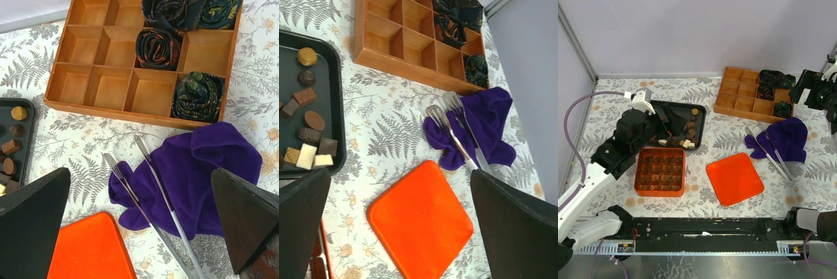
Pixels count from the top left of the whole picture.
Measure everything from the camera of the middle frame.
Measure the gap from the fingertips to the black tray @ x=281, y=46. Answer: 14.8 inches
